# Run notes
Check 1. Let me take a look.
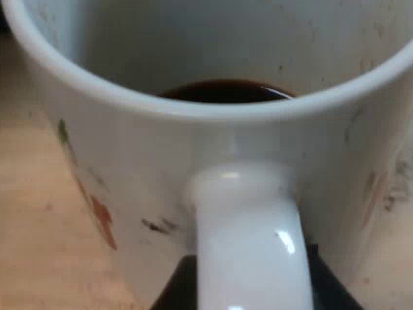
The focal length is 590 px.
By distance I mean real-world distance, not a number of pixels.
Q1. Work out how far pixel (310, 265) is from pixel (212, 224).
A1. Around 1.8 cm

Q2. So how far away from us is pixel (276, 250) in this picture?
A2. Around 9.0 cm

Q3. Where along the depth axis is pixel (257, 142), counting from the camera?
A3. Around 9.5 cm

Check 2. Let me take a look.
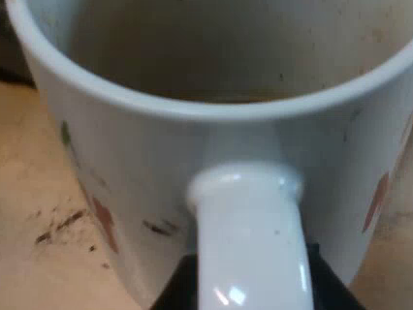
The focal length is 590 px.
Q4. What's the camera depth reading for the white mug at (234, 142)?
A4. Around 9.3 cm

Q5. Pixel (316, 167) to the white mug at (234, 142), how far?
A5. Around 1.8 cm

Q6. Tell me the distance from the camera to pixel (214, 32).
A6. Around 17.2 cm

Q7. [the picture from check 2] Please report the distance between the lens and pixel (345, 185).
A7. Around 11.1 cm

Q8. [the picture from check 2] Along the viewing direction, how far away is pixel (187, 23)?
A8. Around 16.8 cm

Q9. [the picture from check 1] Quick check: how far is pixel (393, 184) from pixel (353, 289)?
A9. Around 4.0 cm

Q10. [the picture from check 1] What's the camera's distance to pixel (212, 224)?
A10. Around 9.3 cm

